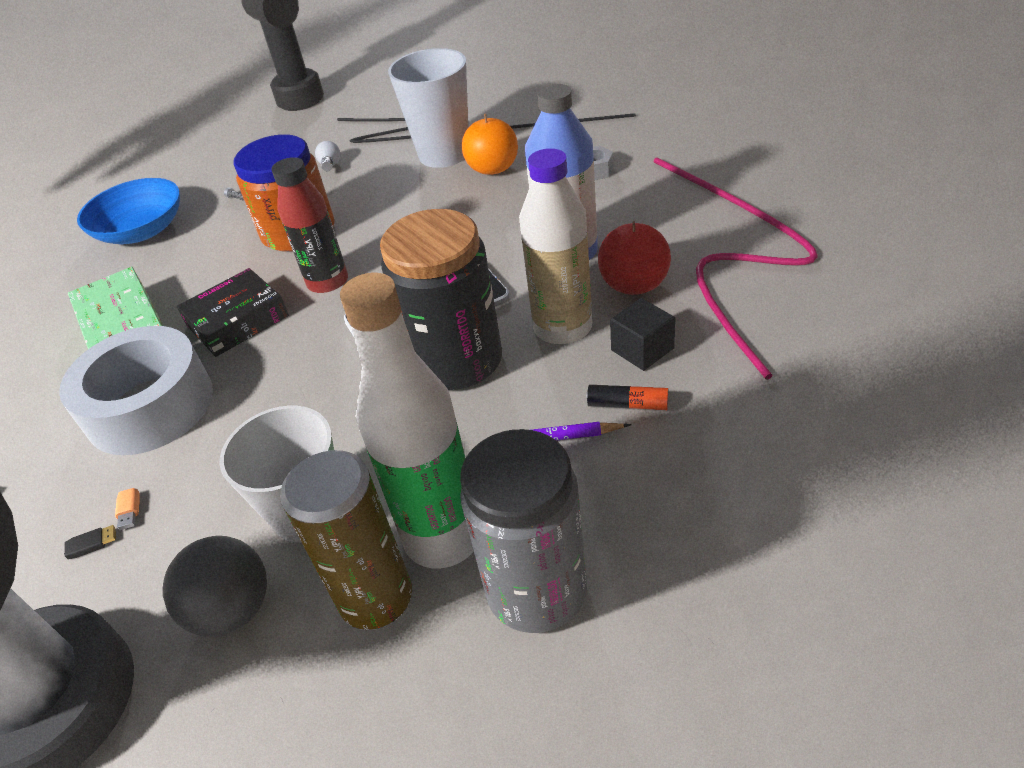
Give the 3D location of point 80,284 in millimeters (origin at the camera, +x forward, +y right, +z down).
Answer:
(886, -476, -110)

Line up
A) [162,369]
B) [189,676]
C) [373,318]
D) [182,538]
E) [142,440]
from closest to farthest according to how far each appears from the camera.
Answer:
[373,318], [189,676], [182,538], [142,440], [162,369]

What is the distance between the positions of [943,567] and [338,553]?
0.393 m

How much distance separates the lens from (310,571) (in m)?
0.586

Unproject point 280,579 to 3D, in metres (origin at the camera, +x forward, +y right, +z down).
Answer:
(0.584, -0.169, 0.142)

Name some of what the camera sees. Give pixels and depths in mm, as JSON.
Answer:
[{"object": "ball", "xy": [214, 586], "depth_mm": 516}]

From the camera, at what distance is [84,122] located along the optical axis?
3.895ft

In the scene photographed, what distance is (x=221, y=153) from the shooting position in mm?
1067

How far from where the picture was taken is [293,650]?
0.543 meters

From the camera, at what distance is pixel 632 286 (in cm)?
73.4

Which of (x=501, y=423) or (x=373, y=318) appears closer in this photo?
(x=373, y=318)

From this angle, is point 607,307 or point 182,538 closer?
point 182,538

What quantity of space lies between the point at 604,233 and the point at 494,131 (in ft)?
0.607

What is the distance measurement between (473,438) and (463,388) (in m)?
0.060

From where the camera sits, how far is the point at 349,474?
1.545 feet

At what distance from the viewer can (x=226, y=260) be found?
2.907 ft

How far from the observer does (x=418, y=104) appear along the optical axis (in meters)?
0.909

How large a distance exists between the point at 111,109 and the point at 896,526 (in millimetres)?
1202
